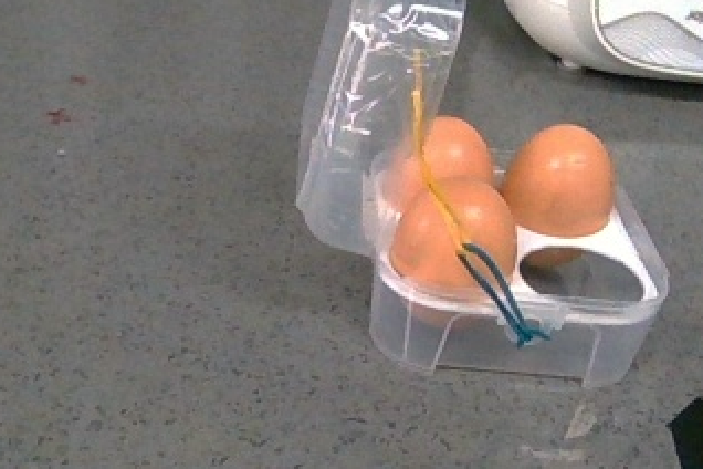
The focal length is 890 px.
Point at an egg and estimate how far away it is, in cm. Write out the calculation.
Position in the image: (558, 186)
Edge pixels: (502, 181), (615, 181)
Apparent size = 615 - 502 = 113 px
Physical size: about 4.1 cm
Depth = focal length * physical size / apparent size = 890 * 4.1 / 113 = 32.3 cm
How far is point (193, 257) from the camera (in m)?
0.363
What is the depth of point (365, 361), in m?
0.315
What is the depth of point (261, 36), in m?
0.587
